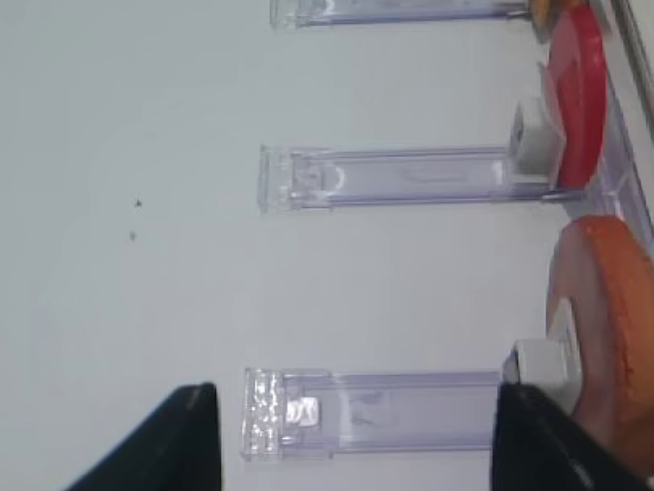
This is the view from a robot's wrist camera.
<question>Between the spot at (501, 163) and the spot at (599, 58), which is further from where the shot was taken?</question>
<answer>The spot at (501, 163).</answer>
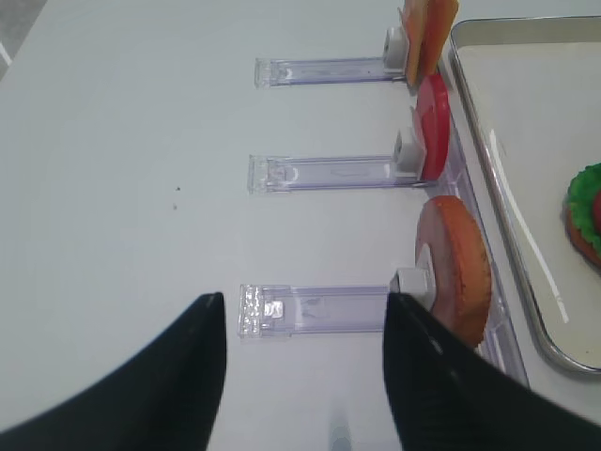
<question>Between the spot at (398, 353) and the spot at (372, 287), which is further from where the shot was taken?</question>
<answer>The spot at (372, 287).</answer>
